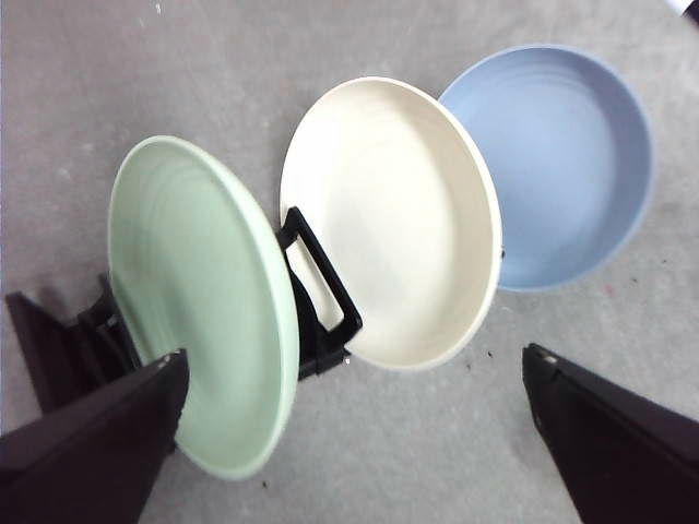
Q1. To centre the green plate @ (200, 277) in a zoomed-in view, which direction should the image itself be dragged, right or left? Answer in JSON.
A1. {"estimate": "right"}

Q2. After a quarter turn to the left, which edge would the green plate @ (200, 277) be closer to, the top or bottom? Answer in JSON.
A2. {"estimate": "bottom"}

